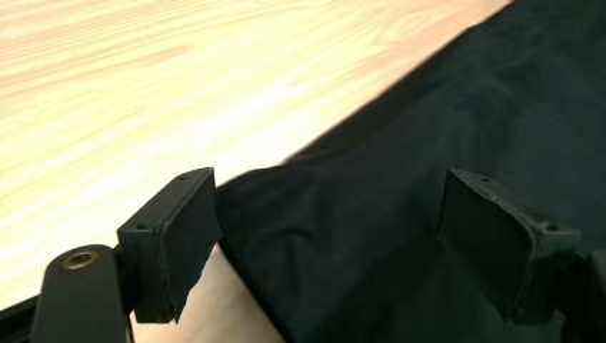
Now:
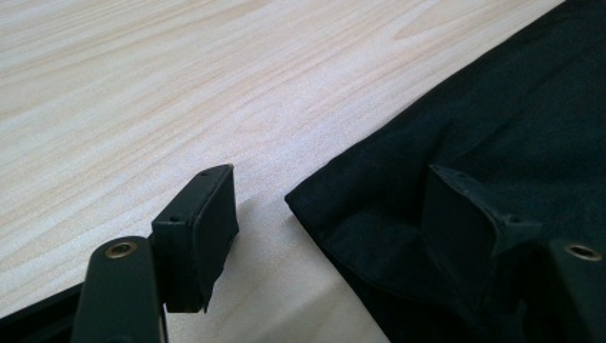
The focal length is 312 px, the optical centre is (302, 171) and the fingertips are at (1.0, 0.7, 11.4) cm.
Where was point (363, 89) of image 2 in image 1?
[262, 124]
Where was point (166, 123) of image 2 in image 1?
[92, 151]
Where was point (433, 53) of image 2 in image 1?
[319, 97]
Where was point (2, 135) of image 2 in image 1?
out of view
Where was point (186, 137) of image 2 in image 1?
[110, 163]
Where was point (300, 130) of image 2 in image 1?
[209, 158]
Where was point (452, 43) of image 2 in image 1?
[333, 90]
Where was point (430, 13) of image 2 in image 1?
[318, 66]
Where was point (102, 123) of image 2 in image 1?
[30, 150]
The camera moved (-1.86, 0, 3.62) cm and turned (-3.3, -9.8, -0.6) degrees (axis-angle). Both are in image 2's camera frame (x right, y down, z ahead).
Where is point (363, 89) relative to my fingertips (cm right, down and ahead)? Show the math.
In image 1: (262, 124)
Lens distortion: small
Without the rotation = (262, 124) rotated by (3.3, 9.8, 0.6) degrees = (316, 106)
Parallax in x = 316 - 363 = -47 px
Pixels from centre = 316 - 302 = 14 px
Depth = (focal length * move right - pixels from centre * move ahead) / parallax = (312 * (-1.86) - 14 * 3.62) / (-47) = (-580.32 - 50.68) / (-47) = -631 / (-47) = 13.4 cm
Right of the camera = (x - centre x) * depth / focal length = (363 - 302) * 13.4 / 312 = 2.6 cm
Down from the camera = (y - centre y) * depth / focal length = (89 - 171) * 13.4 / 312 = -3.5 cm
Offset = (right, down, depth) - fingertips = (2.6, -3.5, 13.4) - (1.0, 0.7, 11.4) = (1.6, -4.2, 2.0) cm
Between the fingers? no
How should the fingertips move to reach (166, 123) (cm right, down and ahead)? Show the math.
In image 1: (92, 151)
Lens distortion: small
Without the rotation = (92, 151) rotated by (3.3, 9.8, 0.6) degrees = (162, 134)
Parallax in y = 134 - 123 = 11 px
Pixels from centre = 134 - 171 = -37 px
Depth = (focal length * move down - pixels from centre * move ahead) / parallax = (312 * 0 - (-37) * 3.62) / 11 = (0 - (-133.94)) / 11 = 133.94 / 11 = 12.2 cm
Right of the camera = (x - centre x) * depth / focal length = (166 - 302) * 12.2 / 312 = -5.3 cm
Down from the camera = (y - centre y) * depth / focal length = (123 - 171) * 12.2 / 312 = -1.9 cm
Offset = (right, down, depth) - fingertips = (-5.3, -1.9, 12.2) - (1.0, 0.7, 11.4) = (-6.3, -2.6, 0.8) cm
Between the fingers? no
